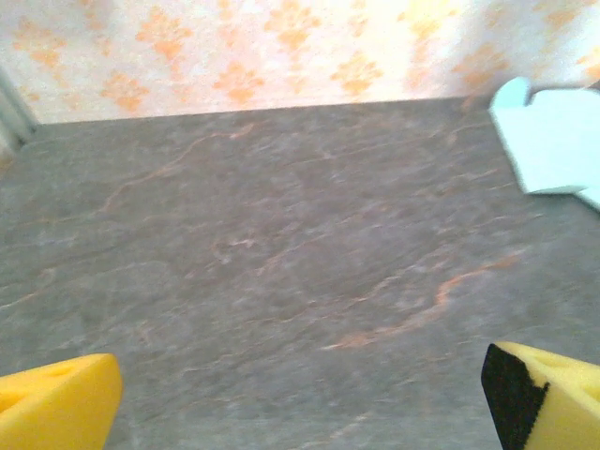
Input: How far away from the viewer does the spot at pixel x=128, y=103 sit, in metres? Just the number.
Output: 0.463
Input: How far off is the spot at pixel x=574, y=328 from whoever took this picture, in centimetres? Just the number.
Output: 25.4
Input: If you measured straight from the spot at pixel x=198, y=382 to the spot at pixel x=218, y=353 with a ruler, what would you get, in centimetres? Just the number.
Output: 2.2
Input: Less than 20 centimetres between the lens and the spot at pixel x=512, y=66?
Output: no
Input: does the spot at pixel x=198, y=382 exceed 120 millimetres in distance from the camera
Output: yes
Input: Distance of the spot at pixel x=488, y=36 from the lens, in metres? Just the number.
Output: 0.404
